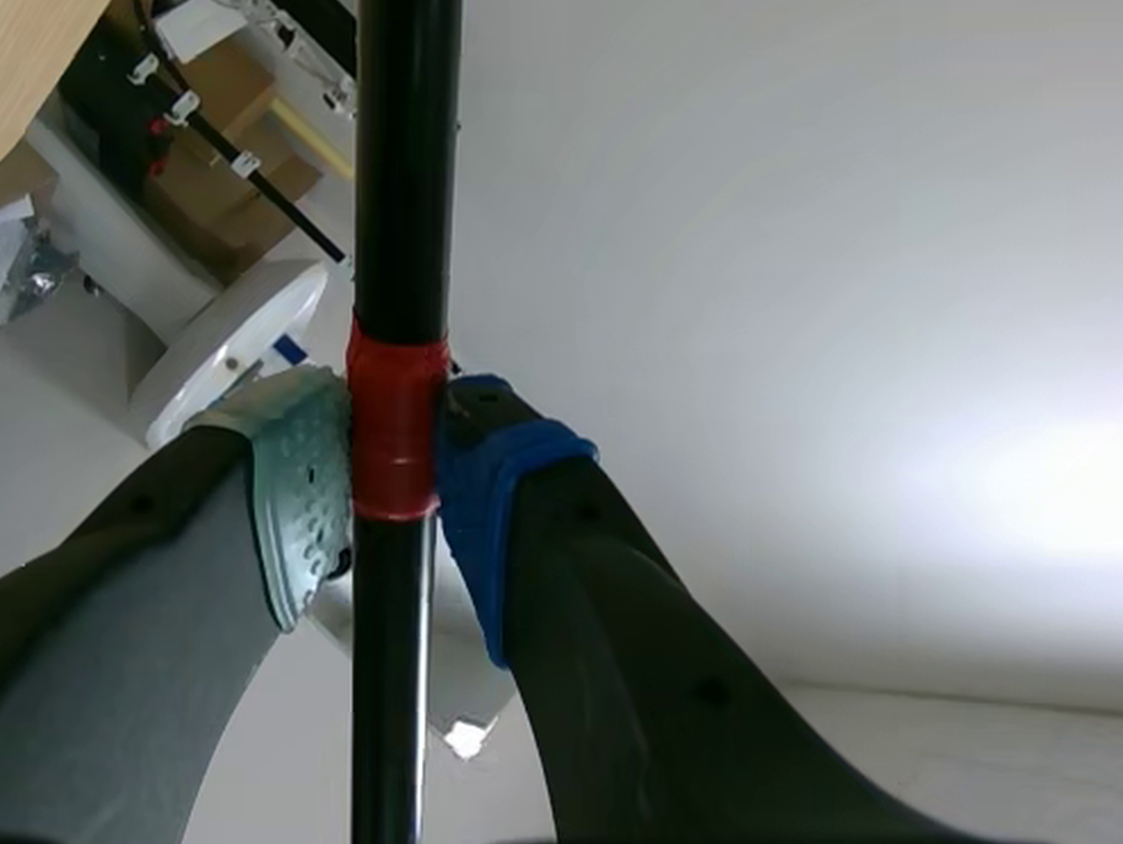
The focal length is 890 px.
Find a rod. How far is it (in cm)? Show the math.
Pixel: (394, 669)
Edge pixels: (350, 383), (439, 385)
Size in the image = sqrt((439 - 350)^2 + (385 - 383)^2) = 89 px
True size: about 1.2 cm
Depth = focal length * true size / size in the image = 890 * 1.2 / 89 = 12.0 cm
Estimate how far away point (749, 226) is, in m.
1.532
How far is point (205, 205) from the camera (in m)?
2.181
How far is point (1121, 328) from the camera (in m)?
1.225
